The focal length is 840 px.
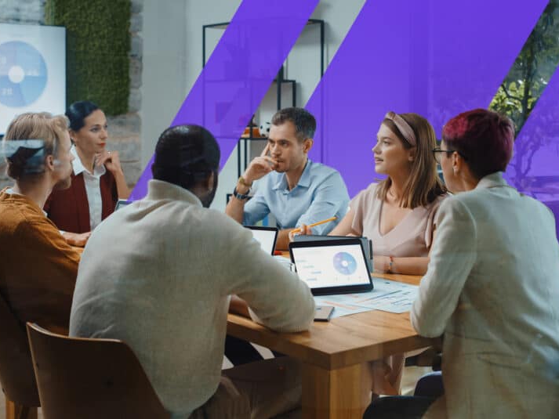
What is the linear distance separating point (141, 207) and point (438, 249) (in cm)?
66

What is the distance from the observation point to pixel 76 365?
6.03 ft

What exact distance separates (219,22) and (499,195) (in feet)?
2.85

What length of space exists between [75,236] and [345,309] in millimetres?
701

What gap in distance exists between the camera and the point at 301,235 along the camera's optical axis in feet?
7.92

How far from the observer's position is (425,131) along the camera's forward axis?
206 cm

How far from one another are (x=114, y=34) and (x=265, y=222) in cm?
63

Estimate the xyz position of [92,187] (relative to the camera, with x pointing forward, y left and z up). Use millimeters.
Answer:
(2131, 471, 55)

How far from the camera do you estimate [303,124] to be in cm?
220

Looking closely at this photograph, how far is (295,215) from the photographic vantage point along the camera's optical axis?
247 cm

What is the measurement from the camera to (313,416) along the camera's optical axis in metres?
1.92

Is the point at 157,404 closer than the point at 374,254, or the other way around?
the point at 157,404

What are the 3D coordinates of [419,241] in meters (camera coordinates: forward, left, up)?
(2.23, -0.37, -0.09)

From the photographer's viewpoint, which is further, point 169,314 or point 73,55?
point 73,55

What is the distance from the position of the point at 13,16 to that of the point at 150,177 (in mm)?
683

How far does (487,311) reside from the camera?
1.86m

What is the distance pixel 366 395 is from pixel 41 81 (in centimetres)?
116

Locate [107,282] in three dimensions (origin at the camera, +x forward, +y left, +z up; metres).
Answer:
(1.84, 0.37, -0.16)

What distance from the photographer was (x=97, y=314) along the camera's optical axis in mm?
1868

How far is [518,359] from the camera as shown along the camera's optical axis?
1.91 meters

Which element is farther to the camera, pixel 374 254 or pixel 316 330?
pixel 374 254
